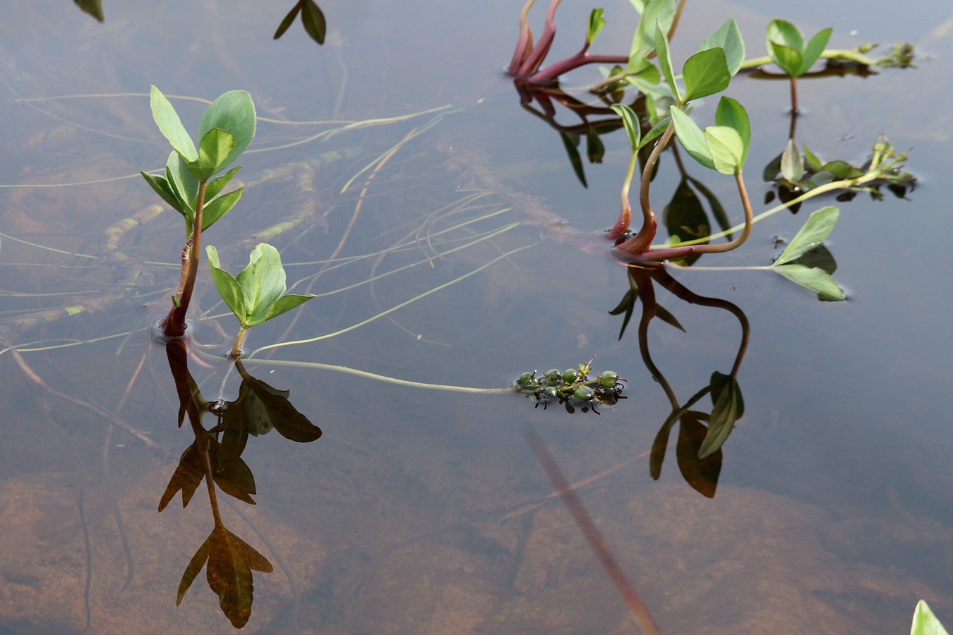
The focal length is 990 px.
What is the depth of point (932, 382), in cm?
41.9
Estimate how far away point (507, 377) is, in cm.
40.8
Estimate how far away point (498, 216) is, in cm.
49.9
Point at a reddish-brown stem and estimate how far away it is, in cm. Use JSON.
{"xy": [187, 273], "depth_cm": 39.7}
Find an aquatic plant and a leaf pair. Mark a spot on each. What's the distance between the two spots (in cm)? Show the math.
Aquatic plant: at (196, 175), depth ≈ 36.0 cm
Leaf pair: at (212, 131), depth ≈ 34.2 cm
Offset in the image plane ≈ 1.6 cm
Depth offset = 36.0 − 34.2 = 1.8 cm
Straight-line distance = √(offset in the image plane² + depth offset²) = √(1.6² + 1.8²) = 2.4 cm
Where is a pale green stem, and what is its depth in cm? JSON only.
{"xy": [376, 377], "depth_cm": 40.6}
